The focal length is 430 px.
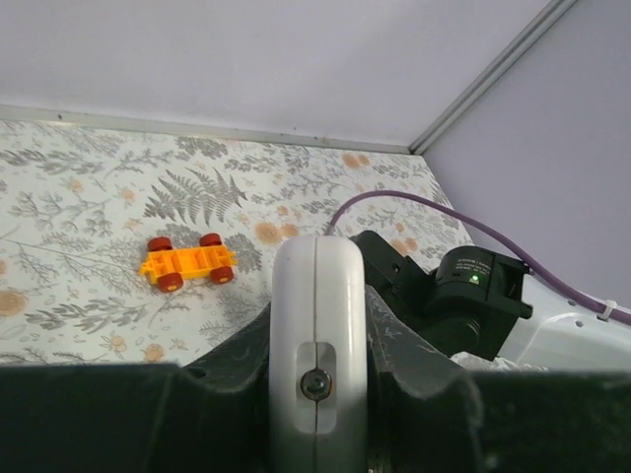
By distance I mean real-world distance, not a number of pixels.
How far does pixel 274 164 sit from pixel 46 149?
12.67 inches

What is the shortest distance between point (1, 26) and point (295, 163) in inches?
16.68

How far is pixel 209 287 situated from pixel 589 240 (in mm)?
680

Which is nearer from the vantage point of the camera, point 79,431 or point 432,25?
point 79,431

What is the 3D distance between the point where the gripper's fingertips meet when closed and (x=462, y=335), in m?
0.195

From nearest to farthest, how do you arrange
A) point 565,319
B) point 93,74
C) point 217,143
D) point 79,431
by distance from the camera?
point 79,431
point 565,319
point 93,74
point 217,143

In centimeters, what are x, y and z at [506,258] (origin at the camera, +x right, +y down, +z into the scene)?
(15.6, 1.8, 33.7)

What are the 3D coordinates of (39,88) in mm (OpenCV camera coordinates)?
(-336, -181, 533)

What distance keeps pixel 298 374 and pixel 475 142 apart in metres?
0.946

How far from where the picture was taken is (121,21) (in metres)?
0.501

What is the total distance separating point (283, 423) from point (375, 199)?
0.757 m

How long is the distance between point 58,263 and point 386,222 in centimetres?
52.9

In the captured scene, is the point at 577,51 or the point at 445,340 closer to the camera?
the point at 445,340

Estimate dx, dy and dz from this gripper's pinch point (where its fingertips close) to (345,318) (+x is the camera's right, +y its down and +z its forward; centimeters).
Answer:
(0.0, -0.5, -7.1)

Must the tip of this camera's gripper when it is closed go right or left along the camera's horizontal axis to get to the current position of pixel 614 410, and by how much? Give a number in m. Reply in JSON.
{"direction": "right", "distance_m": 0.017}

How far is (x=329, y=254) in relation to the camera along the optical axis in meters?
0.082

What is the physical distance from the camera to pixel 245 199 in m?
0.644

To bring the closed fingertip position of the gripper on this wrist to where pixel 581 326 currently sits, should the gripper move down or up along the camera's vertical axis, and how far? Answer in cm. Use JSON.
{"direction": "down", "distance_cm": 4.5}

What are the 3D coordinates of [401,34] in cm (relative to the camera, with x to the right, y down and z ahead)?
(14.3, -33.1, 69.1)

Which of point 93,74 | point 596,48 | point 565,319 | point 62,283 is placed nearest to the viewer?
point 565,319

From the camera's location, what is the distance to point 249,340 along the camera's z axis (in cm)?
9.4

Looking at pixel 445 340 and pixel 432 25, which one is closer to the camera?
pixel 445 340

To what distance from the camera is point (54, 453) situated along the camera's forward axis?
0.031 metres

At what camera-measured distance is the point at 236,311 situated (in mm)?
533

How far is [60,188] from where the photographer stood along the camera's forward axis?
50.5 centimetres

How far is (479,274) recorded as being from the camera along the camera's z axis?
318 millimetres

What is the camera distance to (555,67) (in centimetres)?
78.0
